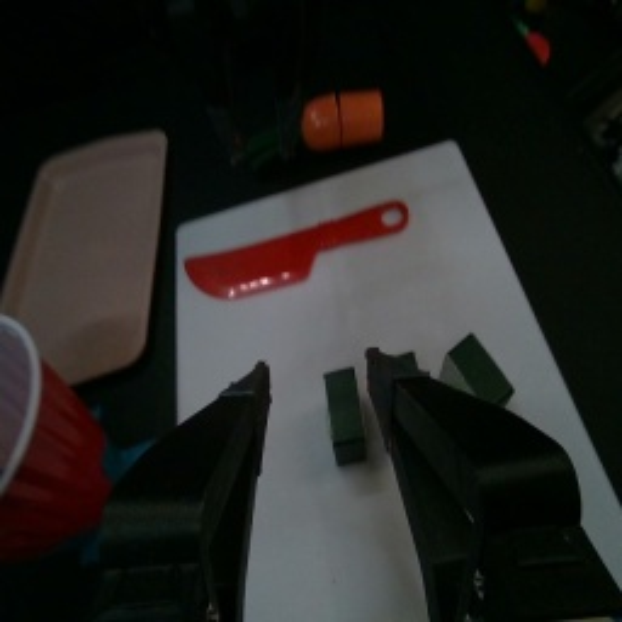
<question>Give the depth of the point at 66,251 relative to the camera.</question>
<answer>approximately 14.2 in</answer>
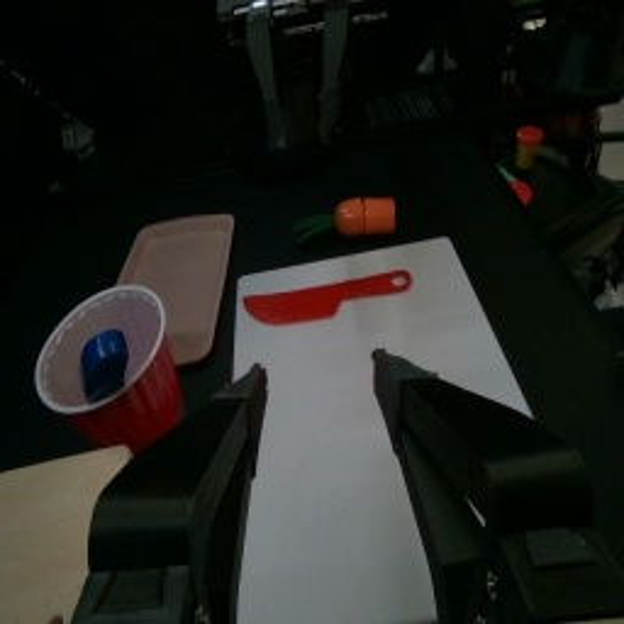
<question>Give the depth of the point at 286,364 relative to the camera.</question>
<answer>approximately 15.6 in</answer>
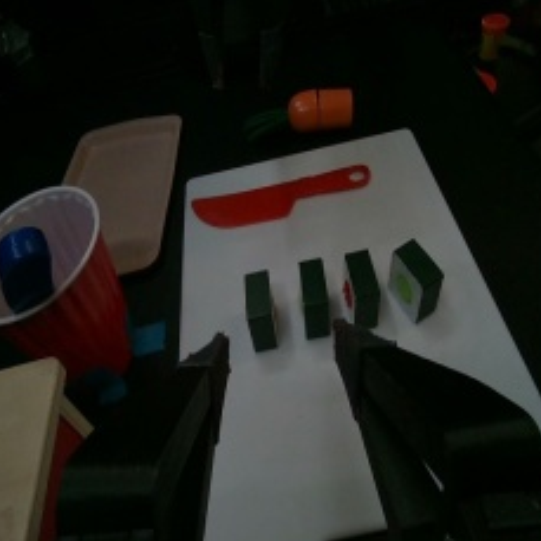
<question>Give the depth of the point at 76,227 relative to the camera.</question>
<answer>approximately 11.7 in</answer>
